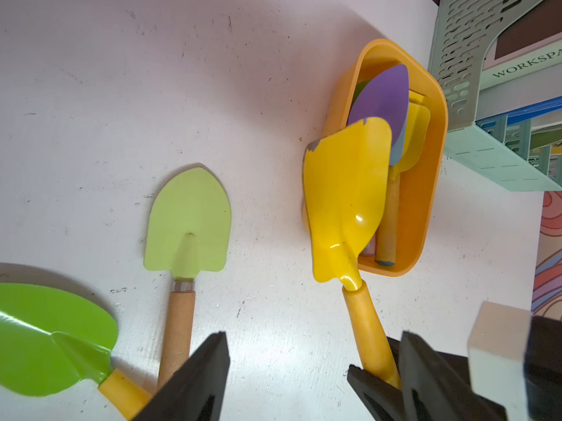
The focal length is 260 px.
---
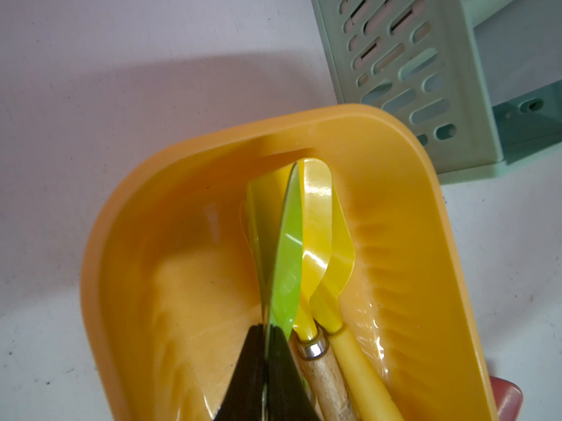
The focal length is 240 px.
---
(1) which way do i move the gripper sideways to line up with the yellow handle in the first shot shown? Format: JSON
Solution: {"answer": "right"}
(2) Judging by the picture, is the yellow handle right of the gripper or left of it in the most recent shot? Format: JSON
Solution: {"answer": "right"}
